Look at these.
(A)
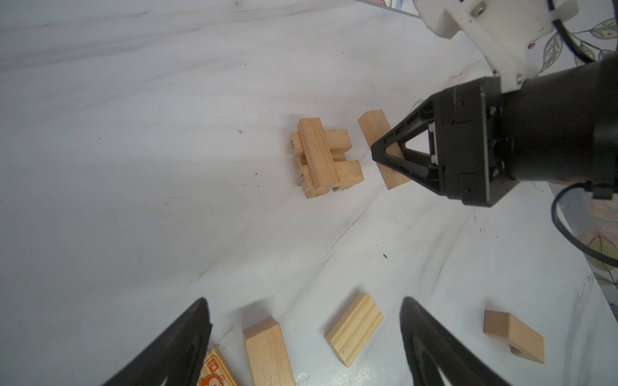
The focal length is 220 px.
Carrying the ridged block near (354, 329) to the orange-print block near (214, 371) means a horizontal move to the left in the frame.
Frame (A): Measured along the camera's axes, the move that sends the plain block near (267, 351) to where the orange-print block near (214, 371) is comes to 41 millimeters to the left, 12 millimeters down and 4 millimeters back.
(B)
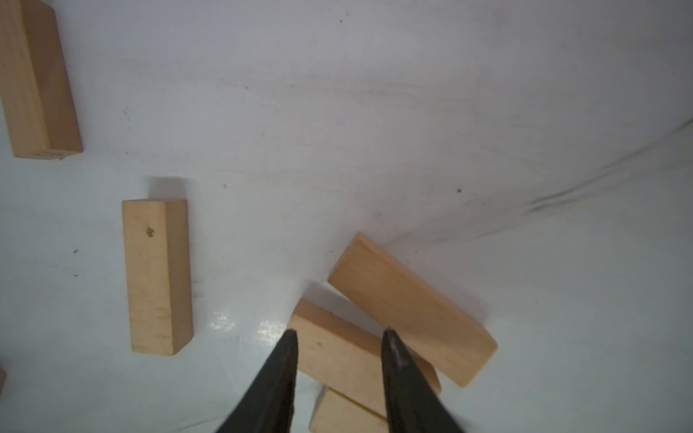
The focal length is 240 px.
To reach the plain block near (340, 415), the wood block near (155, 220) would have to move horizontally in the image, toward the right.
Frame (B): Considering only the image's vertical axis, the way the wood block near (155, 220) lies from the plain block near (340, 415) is up.
